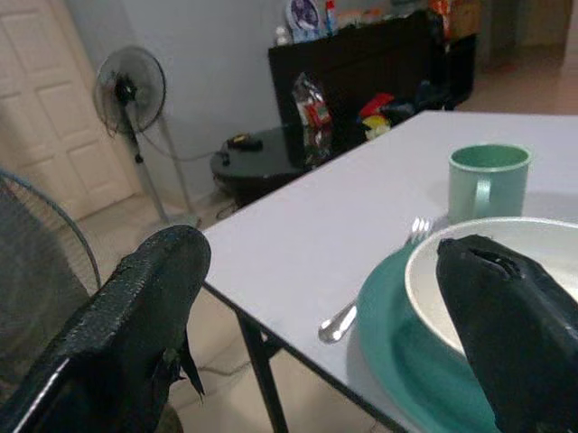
[request] Find the distance between the fork at [347, 315] and the camera. I need it in cm. A rough figure will do.
[reply] 33 centimetres
[request] Could you estimate how far pixel [291, 309] is from the camera? I need it in cm. A rough figure will do.
[reply] 35 centimetres
[request] Estimate the distance from the camera to pixel [480, 326]. I need it in cm. A rough figure will do.
[reply] 8 centimetres
[request] Does pixel [384, 377] lie farther from the camera than pixel [284, 305]?
[reply] no
[request] Quick one: pixel [392, 248] nearer the lens than pixel [413, 265]?
[reply] no
[request] Report the depth value at pixel [337, 347]. I need it in cm. A rough figure will do.
[reply] 30 centimetres
